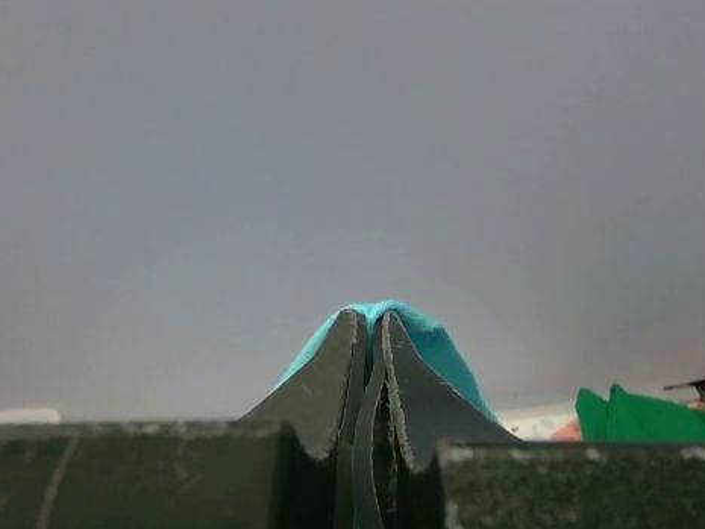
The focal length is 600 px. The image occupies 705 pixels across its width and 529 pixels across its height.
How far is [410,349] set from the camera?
113 millimetres

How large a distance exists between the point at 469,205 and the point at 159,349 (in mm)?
464

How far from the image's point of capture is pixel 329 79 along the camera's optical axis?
23.50 inches

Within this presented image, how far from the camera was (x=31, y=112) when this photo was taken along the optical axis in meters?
0.628

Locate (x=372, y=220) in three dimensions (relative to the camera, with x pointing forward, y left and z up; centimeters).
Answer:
(69.5, -2.3, 5.1)

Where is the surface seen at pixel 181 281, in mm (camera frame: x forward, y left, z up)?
(759, 215, -21)

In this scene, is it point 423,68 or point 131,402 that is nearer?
point 423,68

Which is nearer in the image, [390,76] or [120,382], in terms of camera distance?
[390,76]

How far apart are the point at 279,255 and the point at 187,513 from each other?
702 millimetres

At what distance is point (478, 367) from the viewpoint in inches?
32.77

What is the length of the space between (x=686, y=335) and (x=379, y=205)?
460 millimetres

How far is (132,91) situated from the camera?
611 mm

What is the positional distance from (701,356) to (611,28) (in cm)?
49.5

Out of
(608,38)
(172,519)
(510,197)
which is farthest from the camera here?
(510,197)

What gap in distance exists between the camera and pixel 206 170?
0.663 metres

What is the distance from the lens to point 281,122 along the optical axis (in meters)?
0.626

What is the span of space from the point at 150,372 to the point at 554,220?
585 millimetres

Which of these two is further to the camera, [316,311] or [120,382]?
[120,382]

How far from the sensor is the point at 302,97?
0.609 metres

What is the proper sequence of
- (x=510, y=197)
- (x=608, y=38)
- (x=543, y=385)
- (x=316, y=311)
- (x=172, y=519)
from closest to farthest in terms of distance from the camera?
(x=172, y=519) → (x=608, y=38) → (x=510, y=197) → (x=316, y=311) → (x=543, y=385)

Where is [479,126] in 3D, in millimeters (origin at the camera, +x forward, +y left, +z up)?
(621, -134, 145)

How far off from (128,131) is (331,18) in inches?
9.81

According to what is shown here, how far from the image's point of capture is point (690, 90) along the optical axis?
58.7 centimetres
